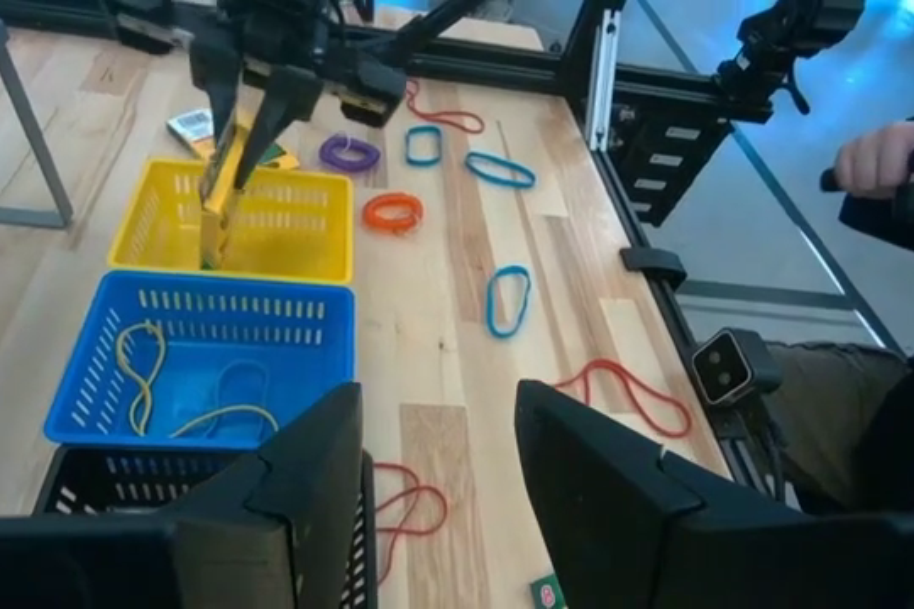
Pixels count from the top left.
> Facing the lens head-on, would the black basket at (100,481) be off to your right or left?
right
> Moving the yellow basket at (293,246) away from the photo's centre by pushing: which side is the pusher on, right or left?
right
